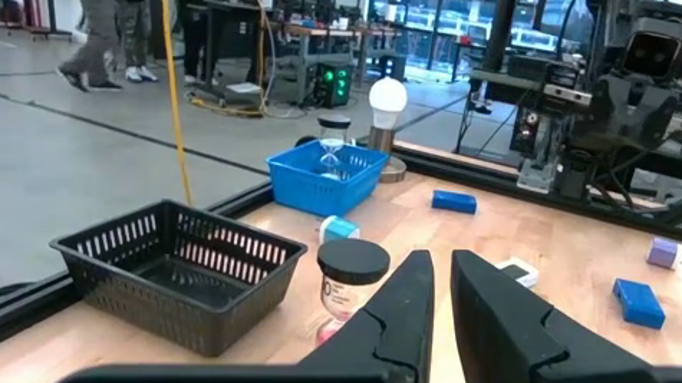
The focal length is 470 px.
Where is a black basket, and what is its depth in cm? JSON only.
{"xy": [184, 271], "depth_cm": 41.2}
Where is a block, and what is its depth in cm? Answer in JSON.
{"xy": [641, 307], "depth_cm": 44.3}
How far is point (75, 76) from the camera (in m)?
3.75
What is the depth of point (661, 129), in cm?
43.3
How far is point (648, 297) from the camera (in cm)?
46.4
